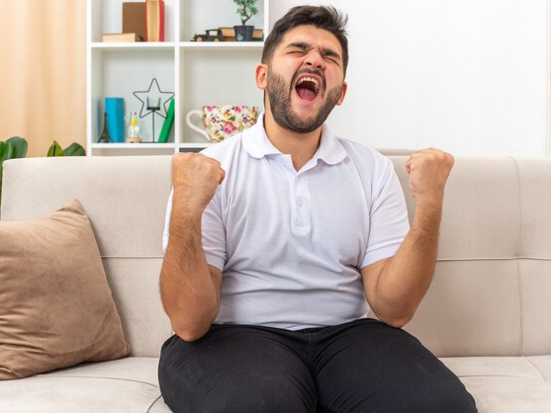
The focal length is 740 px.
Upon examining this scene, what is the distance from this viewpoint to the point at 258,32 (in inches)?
133

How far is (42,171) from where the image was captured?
184 cm

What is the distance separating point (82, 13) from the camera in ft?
11.7

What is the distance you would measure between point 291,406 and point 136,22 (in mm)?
2606

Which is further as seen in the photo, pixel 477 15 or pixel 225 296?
pixel 477 15

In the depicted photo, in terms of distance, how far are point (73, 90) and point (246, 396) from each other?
267cm

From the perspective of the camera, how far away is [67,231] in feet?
5.58

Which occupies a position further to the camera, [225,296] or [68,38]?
[68,38]

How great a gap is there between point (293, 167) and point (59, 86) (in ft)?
7.47

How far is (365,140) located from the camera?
3605 mm

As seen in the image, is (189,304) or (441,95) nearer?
(189,304)

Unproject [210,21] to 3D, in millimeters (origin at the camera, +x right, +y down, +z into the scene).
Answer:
(-313, -891, 3570)

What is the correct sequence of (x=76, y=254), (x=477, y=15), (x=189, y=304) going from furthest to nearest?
(x=477, y=15) → (x=76, y=254) → (x=189, y=304)

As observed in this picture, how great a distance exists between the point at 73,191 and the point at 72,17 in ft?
6.62

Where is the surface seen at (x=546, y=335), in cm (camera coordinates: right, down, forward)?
(67, 32, 183)

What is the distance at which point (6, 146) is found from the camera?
10.1ft

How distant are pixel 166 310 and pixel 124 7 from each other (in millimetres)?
2331

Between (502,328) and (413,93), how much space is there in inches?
76.5

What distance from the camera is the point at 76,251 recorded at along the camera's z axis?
168cm

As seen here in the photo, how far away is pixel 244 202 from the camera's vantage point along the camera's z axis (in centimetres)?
160

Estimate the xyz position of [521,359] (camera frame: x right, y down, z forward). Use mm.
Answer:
(600, 372, 1797)

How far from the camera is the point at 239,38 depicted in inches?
134

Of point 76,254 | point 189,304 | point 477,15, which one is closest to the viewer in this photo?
point 189,304
